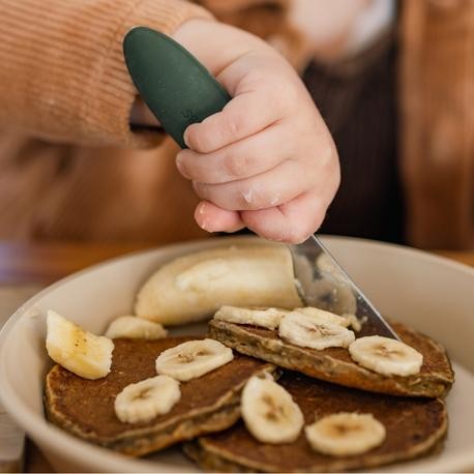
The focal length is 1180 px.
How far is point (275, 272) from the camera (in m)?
0.466
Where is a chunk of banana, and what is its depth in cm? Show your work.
Position in the image: (219, 283)
Opposite edges: (137, 299), (292, 268)
Size in the image = √((292 - 137)² + (299 - 268)²) = 158 px
Actual size ≈ 6.2 cm
Distance from the camera = focal length · actual size / size in the image = 1180 · 6.2 / 158 = 46.3 cm
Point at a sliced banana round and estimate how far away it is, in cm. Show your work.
Position in the image: (346, 434)
Opposite edges: (306, 436), (385, 432)
Size in the image = √((385 - 306)² + (436 - 432)²) = 79 px
Actual size ≈ 2.4 cm
Distance from the camera = focal length · actual size / size in the image = 1180 · 2.4 / 79 = 35.8 cm
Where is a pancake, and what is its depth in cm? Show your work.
Position in the image: (342, 359)
Opposite edges: (211, 336), (453, 378)
Size in the image = √((453 - 211)² + (378 - 336)²) = 246 px
Actual size ≈ 8.2 cm
Distance from the camera = focal length · actual size / size in the image = 1180 · 8.2 / 246 = 39.3 cm
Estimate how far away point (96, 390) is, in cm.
39.7
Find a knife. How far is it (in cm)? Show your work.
Position in the image: (201, 100)
Opposite edges: (129, 32), (387, 336)
Size in the image = √((387 - 129)² + (336 - 32)²) = 399 px
Actual size ≈ 14.5 cm
Distance from the camera = focal length · actual size / size in the image = 1180 · 14.5 / 399 = 42.9 cm
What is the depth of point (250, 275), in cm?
46.6
